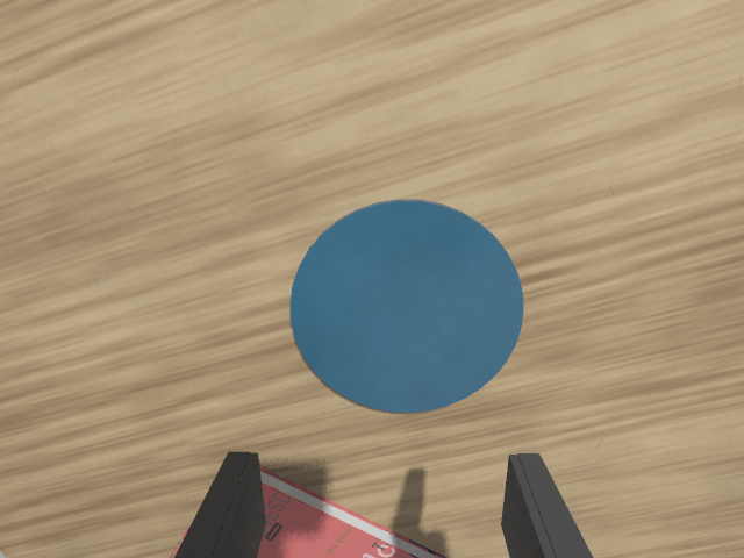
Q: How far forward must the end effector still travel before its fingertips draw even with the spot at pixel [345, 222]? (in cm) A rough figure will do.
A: About 9 centimeters.
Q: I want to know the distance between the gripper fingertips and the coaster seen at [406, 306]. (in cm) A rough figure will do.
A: About 9 centimeters.
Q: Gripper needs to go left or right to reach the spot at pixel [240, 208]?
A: Left.
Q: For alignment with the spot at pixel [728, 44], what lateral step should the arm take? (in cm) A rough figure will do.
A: Right: 12 centimeters.
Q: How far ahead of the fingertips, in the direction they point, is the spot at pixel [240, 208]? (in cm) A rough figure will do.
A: About 9 centimeters.
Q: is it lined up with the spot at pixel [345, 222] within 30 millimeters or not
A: No.
